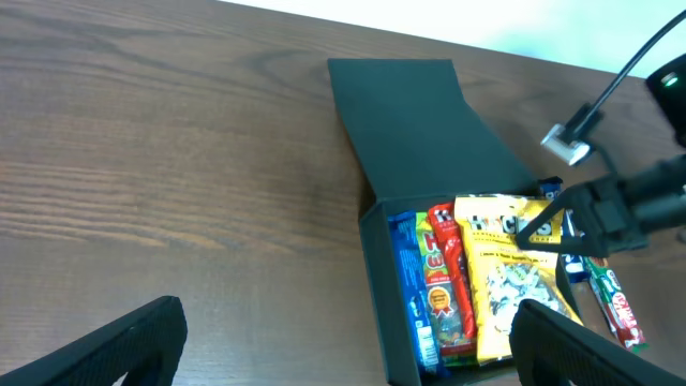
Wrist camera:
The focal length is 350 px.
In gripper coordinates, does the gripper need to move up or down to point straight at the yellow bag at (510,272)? down
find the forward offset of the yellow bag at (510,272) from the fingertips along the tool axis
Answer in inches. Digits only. 8
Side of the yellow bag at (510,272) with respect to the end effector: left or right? right
